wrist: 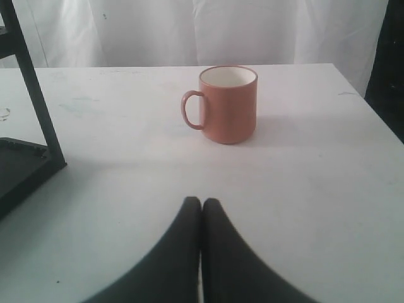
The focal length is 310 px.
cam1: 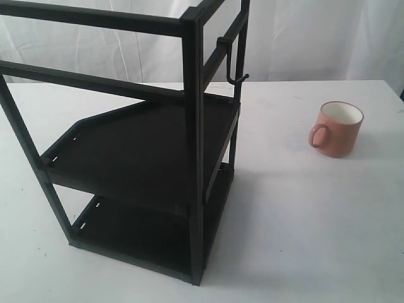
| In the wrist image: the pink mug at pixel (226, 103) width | 0.106 m |
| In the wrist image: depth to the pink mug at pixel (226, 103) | 0.414 m |
